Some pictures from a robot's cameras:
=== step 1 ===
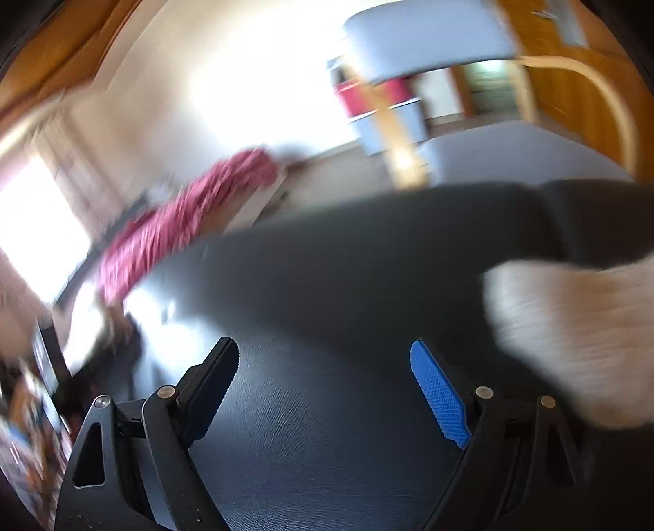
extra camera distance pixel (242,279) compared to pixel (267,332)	7.3 centimetres
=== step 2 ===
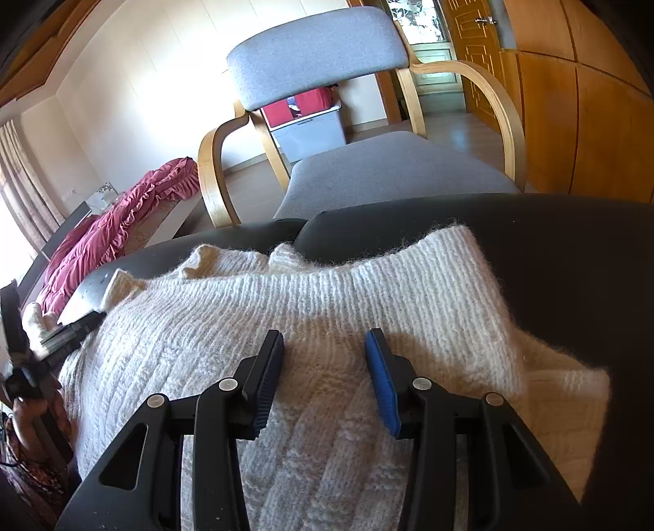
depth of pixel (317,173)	51.6 centimetres
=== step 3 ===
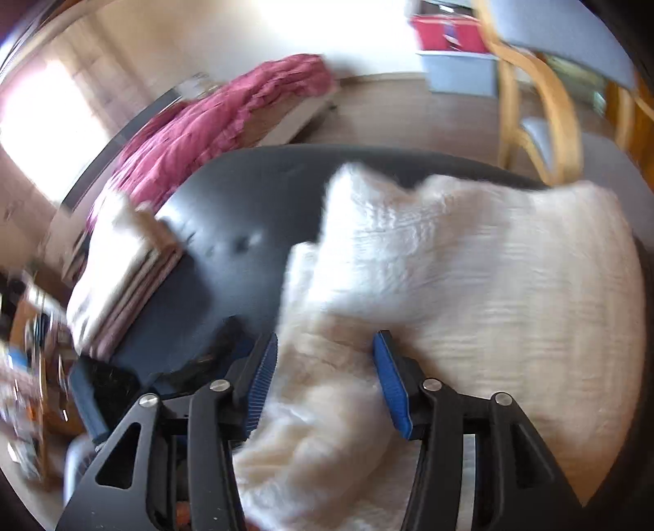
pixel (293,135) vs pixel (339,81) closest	pixel (293,135)
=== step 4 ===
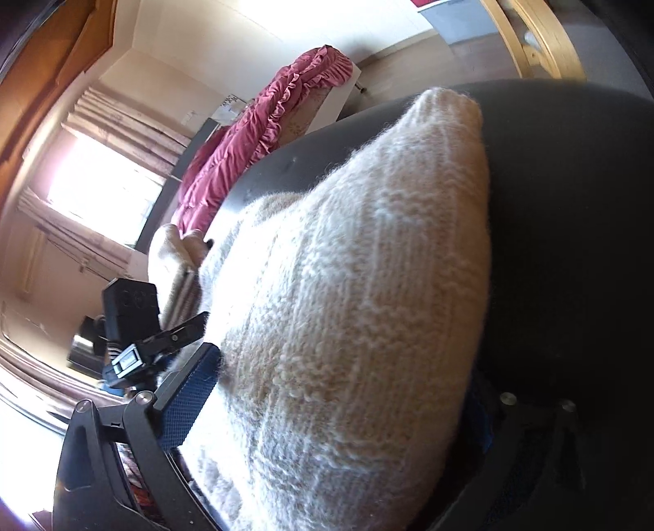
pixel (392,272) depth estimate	6.2 centimetres
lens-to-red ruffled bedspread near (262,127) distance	92.9 centimetres
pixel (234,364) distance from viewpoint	8.7 centimetres
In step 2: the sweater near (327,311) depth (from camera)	13.5 centimetres
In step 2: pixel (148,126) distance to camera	184.6 centimetres
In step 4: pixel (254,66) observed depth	199.3 centimetres
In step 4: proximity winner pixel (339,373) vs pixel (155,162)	pixel (339,373)
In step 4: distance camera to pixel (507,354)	7.8 centimetres
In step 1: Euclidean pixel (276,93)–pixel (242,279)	221.7 centimetres
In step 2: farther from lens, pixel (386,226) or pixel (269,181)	pixel (269,181)
